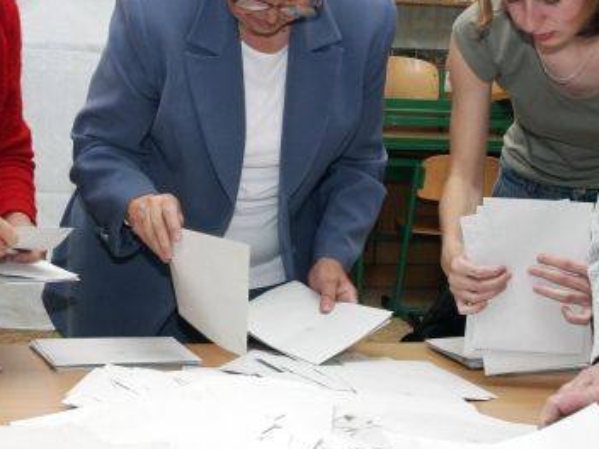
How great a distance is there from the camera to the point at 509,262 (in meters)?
2.21

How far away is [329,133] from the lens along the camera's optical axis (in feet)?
8.16

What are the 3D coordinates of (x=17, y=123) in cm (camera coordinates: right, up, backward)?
(-58, 21, -256)

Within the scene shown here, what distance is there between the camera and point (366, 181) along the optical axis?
2.58 metres

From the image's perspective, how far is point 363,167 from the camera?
103 inches

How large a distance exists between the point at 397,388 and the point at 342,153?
0.63 m

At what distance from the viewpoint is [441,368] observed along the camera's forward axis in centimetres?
235

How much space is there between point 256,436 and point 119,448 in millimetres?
200

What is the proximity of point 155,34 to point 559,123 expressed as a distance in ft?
2.89

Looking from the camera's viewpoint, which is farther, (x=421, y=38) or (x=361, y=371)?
(x=421, y=38)

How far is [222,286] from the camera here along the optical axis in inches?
83.9

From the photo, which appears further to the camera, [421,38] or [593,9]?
[421,38]

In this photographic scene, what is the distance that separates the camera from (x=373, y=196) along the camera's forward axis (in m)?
2.57

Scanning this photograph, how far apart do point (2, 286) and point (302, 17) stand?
1894 mm

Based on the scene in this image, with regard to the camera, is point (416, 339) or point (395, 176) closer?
point (416, 339)

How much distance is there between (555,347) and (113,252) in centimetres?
85

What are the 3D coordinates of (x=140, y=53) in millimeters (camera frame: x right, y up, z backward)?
(-307, 330, -2410)

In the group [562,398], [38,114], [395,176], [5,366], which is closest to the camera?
[562,398]

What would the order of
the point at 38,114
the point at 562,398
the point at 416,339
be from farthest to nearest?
the point at 38,114 → the point at 416,339 → the point at 562,398

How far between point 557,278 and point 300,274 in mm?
582

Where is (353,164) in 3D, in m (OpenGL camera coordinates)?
(0.11, 0.13, -2.61)

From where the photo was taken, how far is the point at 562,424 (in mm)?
1565

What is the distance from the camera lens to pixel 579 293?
7.20 ft
